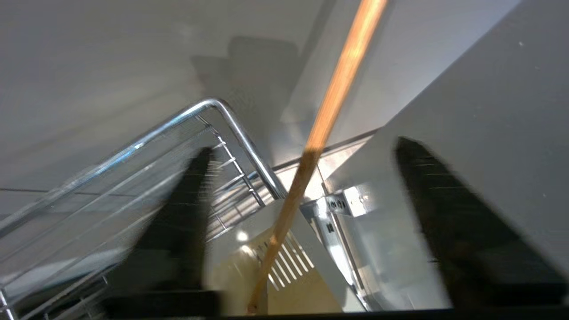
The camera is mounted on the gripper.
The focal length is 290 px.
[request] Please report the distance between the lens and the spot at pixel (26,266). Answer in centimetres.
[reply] 31.3 centimetres.
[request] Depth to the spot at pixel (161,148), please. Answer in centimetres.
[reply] 27.7 centimetres.
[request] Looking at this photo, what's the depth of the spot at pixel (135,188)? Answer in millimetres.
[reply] 342 millimetres.
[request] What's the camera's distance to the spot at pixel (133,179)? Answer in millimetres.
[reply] 319 millimetres.
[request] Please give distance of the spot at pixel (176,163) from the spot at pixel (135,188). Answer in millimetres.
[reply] 65 millimetres.
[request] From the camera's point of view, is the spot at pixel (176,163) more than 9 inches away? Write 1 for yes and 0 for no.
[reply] 1
